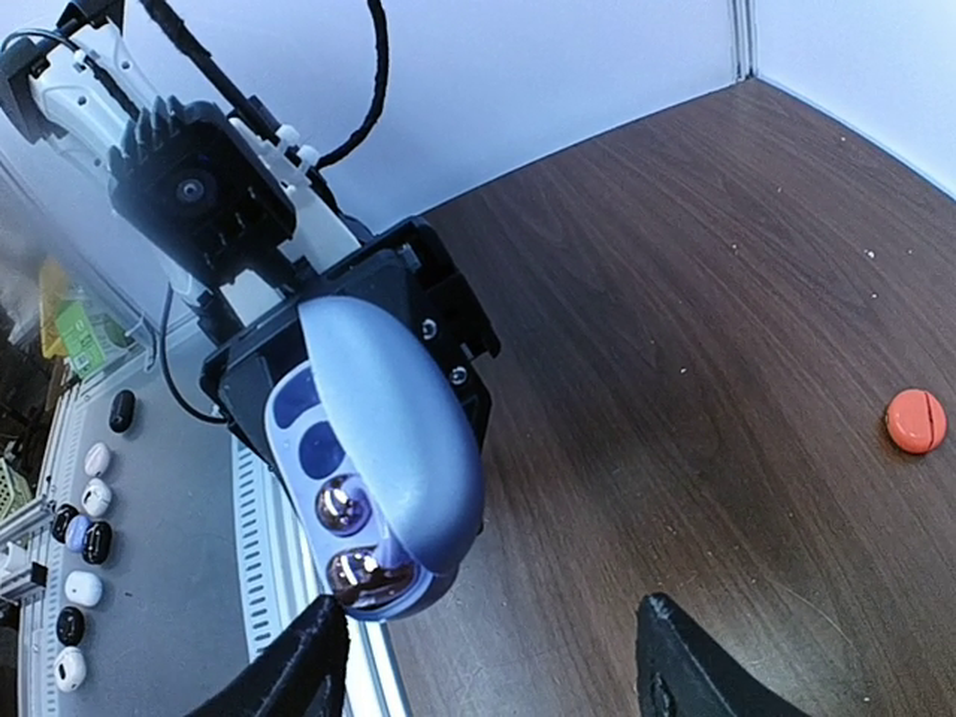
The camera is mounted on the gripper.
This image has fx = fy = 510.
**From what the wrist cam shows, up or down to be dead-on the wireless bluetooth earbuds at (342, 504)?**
Up.

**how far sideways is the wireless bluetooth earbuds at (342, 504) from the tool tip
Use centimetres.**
Left by 3.1 centimetres.

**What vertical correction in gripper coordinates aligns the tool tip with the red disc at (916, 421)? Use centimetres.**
Down by 6.5 centimetres.

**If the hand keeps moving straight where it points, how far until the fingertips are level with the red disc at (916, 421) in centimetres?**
Approx. 16.7 centimetres.

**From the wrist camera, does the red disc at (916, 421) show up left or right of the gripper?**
Right.

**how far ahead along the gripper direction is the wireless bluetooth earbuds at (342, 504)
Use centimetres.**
Approx. 1.5 centimetres.

